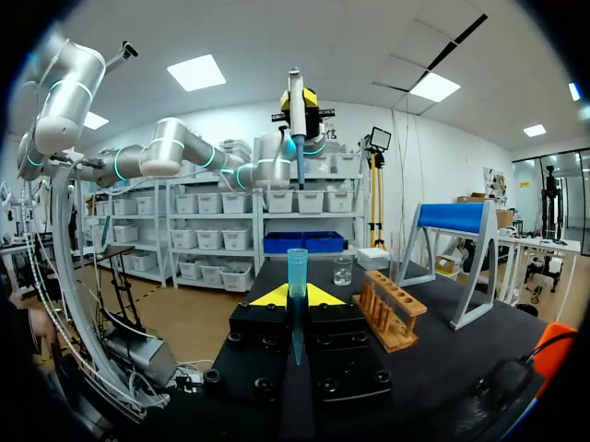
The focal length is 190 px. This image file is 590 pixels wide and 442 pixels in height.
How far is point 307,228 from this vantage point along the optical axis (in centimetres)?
260.9

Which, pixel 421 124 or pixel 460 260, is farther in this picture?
pixel 421 124

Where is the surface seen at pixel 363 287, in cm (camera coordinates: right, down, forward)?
(16.1, 18.0, 44.4)

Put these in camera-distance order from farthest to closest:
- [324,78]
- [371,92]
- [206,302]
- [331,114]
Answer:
1. [371,92]
2. [324,78]
3. [206,302]
4. [331,114]

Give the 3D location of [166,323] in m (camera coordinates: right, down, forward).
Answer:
(-1.211, 0.988, 1.261)

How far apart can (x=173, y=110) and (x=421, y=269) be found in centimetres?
359.6

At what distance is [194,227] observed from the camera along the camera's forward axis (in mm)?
2480

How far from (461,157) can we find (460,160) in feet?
0.26

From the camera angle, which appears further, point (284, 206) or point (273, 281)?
point (284, 206)

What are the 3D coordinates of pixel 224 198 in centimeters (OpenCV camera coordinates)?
(-83.7, -19.3, 207.0)

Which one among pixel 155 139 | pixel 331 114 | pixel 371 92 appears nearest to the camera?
pixel 331 114

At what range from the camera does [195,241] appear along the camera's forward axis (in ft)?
7.13

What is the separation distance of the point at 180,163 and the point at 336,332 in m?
0.63

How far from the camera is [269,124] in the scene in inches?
99.99

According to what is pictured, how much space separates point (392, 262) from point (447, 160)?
3564 mm

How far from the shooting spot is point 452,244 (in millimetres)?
2618

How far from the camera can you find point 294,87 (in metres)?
0.28

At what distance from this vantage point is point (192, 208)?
6.860 feet

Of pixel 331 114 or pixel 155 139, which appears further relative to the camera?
pixel 155 139

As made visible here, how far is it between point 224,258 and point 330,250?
53.14 inches

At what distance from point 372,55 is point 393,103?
3.872 ft

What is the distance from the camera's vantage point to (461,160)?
267.5 cm

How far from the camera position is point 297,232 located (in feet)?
8.40
